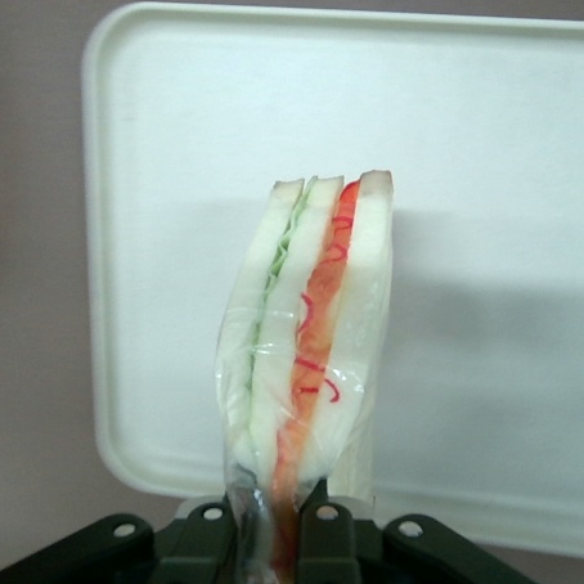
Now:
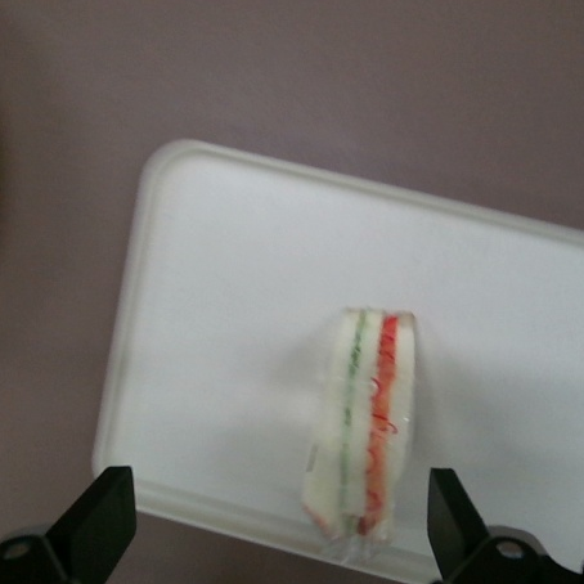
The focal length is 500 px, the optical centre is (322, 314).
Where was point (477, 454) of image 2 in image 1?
[578, 370]
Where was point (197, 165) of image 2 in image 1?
[149, 36]
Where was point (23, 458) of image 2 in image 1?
[20, 448]
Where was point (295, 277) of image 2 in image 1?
[304, 170]
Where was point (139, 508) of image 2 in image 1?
[162, 489]
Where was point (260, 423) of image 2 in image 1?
hidden
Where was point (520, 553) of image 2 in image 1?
on the gripper
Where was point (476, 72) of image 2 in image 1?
out of view
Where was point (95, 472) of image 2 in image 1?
[104, 454]
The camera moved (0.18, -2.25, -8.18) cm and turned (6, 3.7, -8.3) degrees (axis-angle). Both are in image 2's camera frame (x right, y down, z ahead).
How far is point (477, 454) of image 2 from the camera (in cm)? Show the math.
In image 1: (578, 370)
Lens distortion: small
With the camera's turn undone = (578, 370) rotated by (-6, -3.7, 8.3) degrees = (529, 455)
Parallax in x = 529 − 477 = 52 px
Pixels from centre = 529 − 322 = 207 px
Depth = (focal length × move right − pixels from centre × move ahead) / parallax = (500 × 0.18 − 207 × (-8.18)) / 52 = (90 − (-1693.26)) / 52 = 1783.26 / 52 = 34.3 cm
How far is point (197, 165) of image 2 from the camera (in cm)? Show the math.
In image 1: (149, 36)
Lens distortion: small
With the camera's turn undone = (149, 36) rotated by (-6, -3.7, 8.3) degrees = (160, 73)
Parallax in y = 73 − 165 = -92 px
Pixels from centre = 73 − 314 = -241 px
Depth = (focal length × move down − pixels from centre × move ahead) / parallax = (500 × (-2.25) − (-241) × (-8.18)) / (-92) = (-1125 − 1971.38) / (-92) = -3096.38 / (-92) = 33.7 cm
